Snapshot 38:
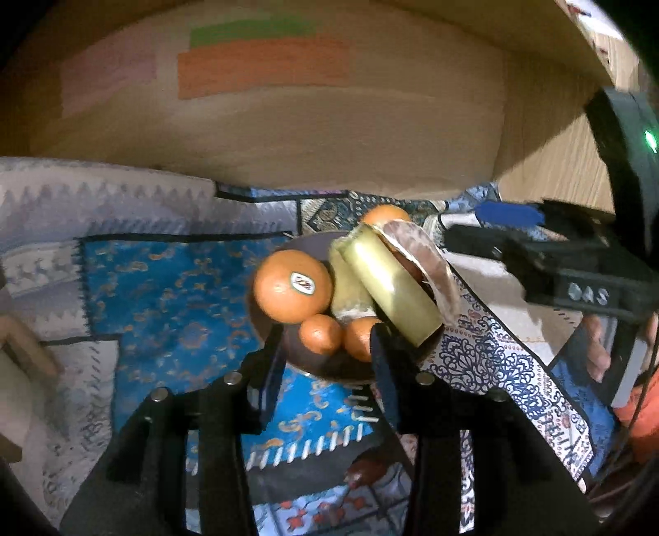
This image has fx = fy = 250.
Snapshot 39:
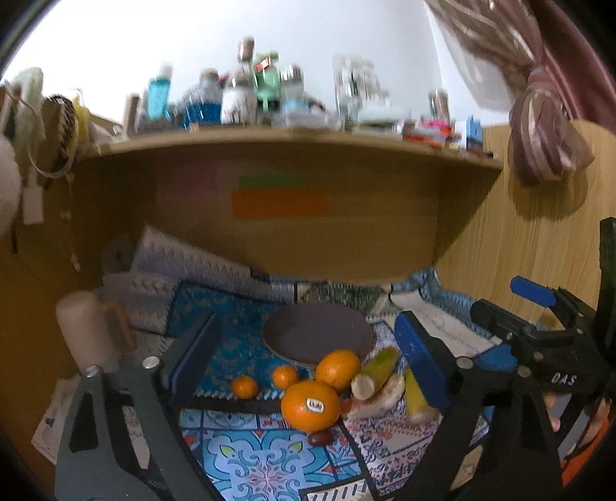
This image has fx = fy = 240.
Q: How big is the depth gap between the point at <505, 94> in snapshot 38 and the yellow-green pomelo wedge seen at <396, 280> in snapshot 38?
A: About 0.098 m.
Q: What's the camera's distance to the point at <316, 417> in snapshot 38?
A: About 0.162 m.
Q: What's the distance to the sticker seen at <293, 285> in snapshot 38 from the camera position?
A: About 0.188 m.
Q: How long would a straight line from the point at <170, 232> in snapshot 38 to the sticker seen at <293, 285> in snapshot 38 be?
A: About 0.121 m.
